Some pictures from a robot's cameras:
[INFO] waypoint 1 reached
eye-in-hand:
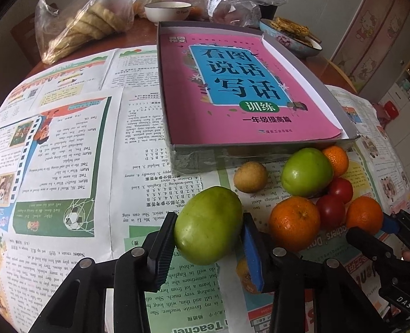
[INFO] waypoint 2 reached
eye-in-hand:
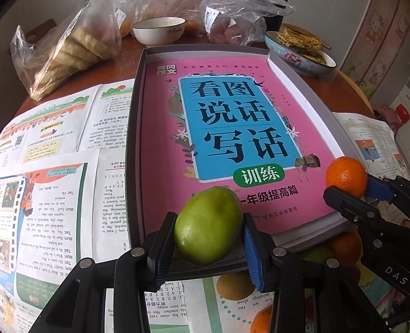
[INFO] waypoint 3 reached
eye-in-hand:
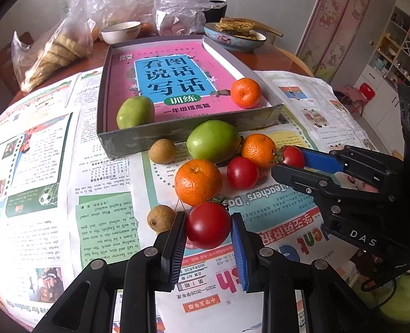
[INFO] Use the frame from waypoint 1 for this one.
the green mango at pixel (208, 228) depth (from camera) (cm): 9.3
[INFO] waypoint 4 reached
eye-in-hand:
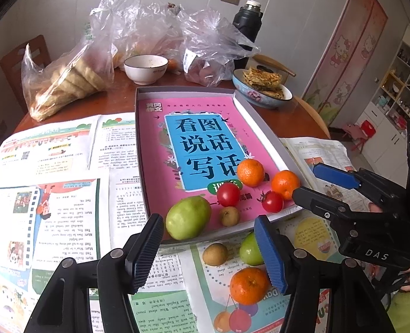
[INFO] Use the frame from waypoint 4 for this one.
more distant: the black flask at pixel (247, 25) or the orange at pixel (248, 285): black flask
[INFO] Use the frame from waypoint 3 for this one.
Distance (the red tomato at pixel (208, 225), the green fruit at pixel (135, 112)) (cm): 12.6
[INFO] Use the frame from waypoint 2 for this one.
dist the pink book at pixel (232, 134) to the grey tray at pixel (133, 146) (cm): 9.7
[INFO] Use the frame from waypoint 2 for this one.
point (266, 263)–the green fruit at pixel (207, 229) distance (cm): 3.6
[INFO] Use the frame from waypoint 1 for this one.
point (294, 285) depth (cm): 5.3
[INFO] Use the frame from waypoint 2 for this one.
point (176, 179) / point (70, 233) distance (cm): 11.3
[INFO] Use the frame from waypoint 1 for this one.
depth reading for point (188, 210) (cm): 10.1
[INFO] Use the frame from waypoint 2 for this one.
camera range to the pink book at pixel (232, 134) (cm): 18.2
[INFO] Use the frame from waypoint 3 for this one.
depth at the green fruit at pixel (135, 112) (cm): 16.1
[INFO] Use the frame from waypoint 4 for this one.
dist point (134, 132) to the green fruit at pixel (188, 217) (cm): 19.6
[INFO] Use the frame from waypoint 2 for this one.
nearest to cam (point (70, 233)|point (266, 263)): point (266, 263)
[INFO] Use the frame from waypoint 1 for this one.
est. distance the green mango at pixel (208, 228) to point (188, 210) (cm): 1.6
